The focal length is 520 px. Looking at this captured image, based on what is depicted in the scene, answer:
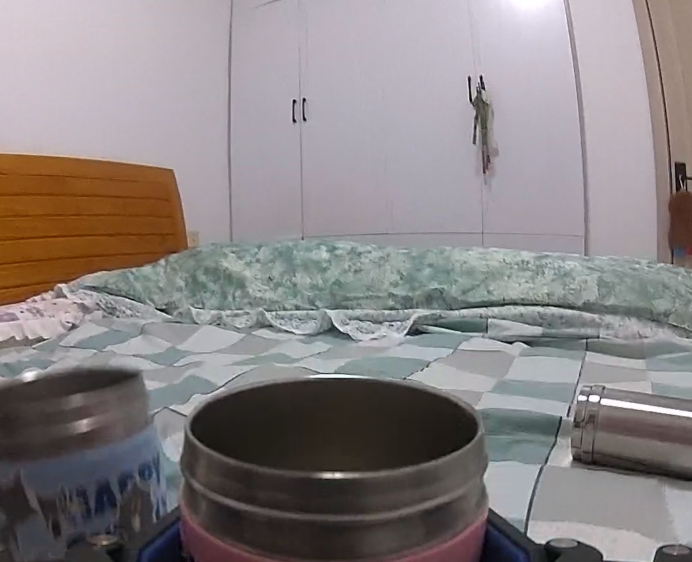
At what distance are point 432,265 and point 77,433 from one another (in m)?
1.00

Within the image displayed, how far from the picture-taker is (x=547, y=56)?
2.00m

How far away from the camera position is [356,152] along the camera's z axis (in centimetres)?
240.3

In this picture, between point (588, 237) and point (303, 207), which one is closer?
point (588, 237)

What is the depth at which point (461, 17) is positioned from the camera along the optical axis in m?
2.15

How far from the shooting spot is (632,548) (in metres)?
0.23

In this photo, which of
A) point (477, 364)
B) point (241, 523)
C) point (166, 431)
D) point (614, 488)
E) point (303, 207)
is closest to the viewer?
point (241, 523)

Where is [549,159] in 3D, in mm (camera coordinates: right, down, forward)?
(841, -540, 2033)

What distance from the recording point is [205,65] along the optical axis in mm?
2531

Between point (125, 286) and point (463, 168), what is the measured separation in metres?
1.48

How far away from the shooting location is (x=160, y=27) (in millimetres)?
2223

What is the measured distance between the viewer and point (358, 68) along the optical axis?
2376 mm

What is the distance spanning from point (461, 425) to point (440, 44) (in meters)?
2.40

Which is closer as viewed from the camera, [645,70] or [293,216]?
[645,70]

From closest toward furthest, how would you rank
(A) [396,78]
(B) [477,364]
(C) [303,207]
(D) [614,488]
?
(D) [614,488] < (B) [477,364] < (A) [396,78] < (C) [303,207]

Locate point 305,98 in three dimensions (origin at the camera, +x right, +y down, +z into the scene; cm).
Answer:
(-19.4, -92.4, 250.2)

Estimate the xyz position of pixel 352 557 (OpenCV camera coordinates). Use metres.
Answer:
(0.001, 0.051, 0.088)

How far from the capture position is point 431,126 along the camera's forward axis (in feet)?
7.36

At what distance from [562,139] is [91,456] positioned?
7.217 feet

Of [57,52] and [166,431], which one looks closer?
[166,431]

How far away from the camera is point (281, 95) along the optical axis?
2.56m

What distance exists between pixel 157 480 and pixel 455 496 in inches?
5.18

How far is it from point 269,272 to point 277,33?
1.82 metres
